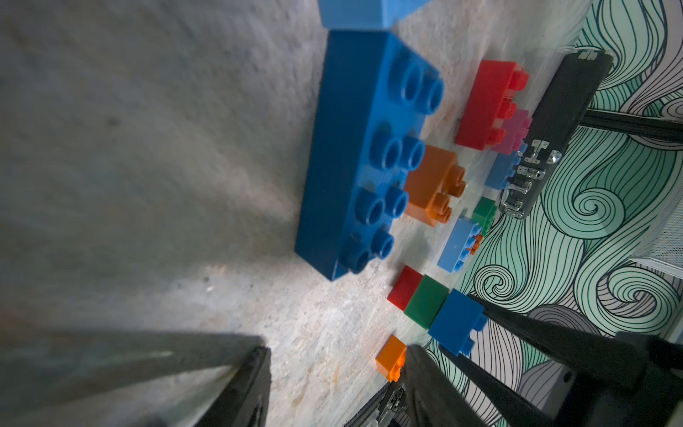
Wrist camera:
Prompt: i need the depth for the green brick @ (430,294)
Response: 17.4 centimetres

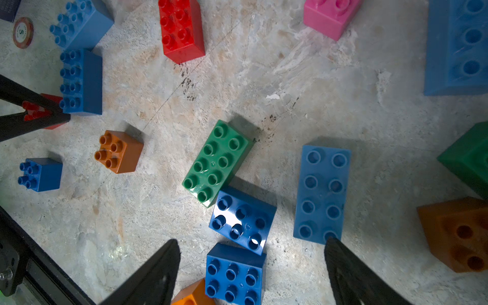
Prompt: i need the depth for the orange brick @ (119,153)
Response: 17.0 centimetres

